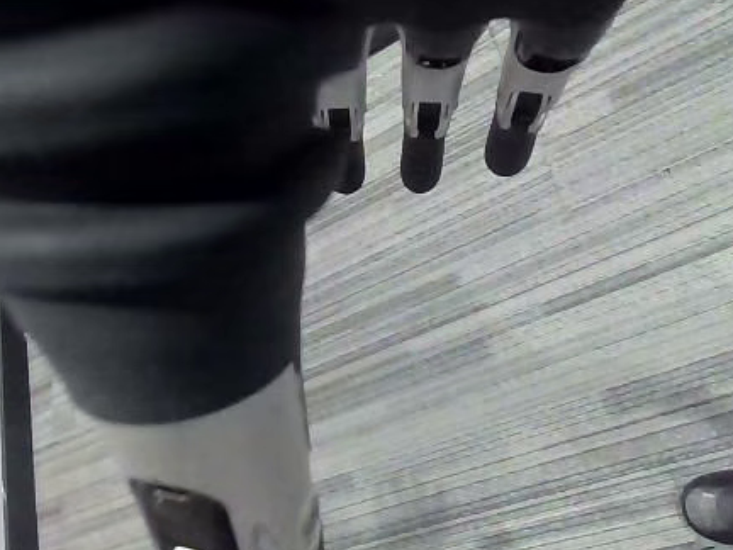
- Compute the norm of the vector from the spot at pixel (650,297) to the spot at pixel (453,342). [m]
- 0.228 metres
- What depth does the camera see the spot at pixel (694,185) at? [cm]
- Roughly 59.1 centimetres from the viewpoint.
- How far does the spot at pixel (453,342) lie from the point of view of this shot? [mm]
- Maybe 655 millimetres.
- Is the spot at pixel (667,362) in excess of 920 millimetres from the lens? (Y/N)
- N.
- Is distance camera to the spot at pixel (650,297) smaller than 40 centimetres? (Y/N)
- N.
